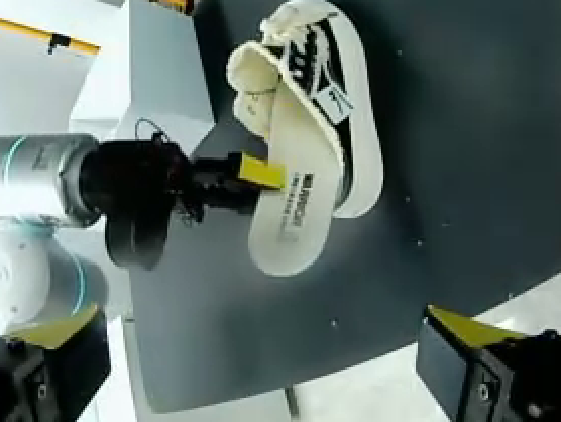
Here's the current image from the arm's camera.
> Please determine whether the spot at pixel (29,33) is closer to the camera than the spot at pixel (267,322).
no
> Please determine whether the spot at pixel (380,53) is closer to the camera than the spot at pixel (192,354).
yes
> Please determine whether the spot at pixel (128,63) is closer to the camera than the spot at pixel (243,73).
no
